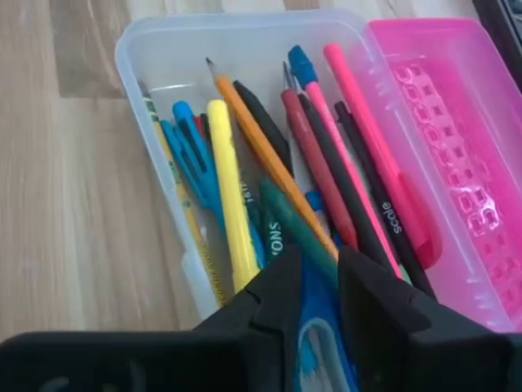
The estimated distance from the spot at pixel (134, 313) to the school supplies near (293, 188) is 83 millimetres.
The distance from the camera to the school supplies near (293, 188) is 158 millimetres.
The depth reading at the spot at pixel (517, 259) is 234 millimetres.
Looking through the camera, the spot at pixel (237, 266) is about 139 millimetres away.
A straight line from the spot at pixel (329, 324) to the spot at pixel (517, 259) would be 175 millimetres long.
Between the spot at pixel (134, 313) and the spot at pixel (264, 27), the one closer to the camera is the spot at pixel (134, 313).
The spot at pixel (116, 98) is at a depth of 169 millimetres.
